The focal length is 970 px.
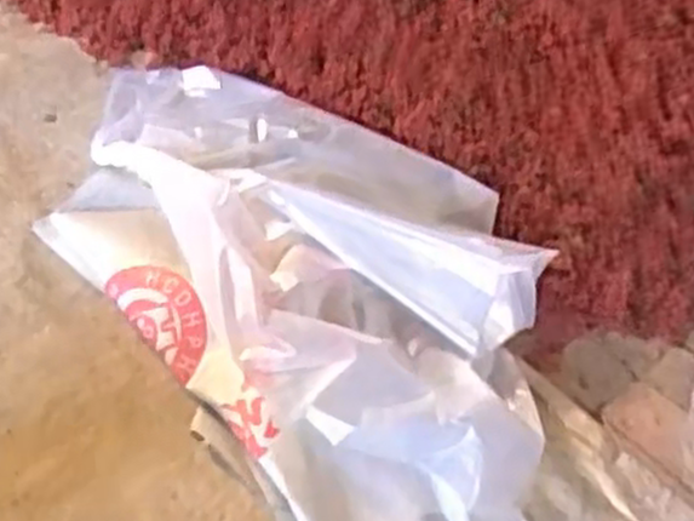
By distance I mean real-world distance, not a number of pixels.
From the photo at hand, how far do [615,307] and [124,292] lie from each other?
824 millimetres

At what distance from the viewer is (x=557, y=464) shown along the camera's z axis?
155.1 cm

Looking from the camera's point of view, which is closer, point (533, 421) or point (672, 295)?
point (533, 421)

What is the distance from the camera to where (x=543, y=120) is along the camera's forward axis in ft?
6.057

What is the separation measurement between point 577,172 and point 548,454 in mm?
521

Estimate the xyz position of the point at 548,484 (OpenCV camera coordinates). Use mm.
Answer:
(295, 337, 1538)

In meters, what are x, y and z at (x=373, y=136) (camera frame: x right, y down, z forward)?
(0.046, -0.233, 1.858)

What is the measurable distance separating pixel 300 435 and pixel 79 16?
1166 millimetres

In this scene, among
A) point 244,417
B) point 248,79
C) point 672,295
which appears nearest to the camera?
point 244,417

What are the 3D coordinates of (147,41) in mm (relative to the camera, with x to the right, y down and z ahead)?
(-425, -469, 2030)

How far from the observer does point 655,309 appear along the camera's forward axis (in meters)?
1.737

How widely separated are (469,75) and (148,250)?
704 millimetres

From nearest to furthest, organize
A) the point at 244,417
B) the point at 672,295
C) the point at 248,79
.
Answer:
the point at 244,417
the point at 672,295
the point at 248,79

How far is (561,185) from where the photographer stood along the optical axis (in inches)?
70.85

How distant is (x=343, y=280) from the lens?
1.582 m

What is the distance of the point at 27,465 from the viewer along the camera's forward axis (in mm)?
1415

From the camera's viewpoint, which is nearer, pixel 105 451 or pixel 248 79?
pixel 105 451

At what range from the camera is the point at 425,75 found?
191.1 centimetres

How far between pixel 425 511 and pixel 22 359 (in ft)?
2.220

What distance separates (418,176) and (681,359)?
52.4 cm

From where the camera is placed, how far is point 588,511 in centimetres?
151.2

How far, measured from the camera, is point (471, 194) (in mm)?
1783

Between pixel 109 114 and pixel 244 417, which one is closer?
pixel 244 417
